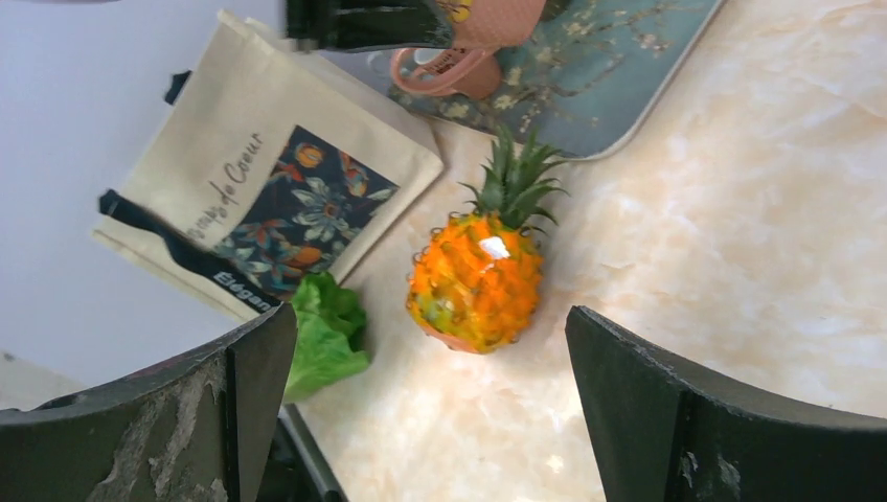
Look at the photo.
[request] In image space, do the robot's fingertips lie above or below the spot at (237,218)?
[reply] below
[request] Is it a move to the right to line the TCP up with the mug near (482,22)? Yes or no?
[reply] yes
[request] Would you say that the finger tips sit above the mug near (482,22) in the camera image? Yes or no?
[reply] no
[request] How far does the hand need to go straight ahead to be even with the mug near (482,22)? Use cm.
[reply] ~21.2 cm
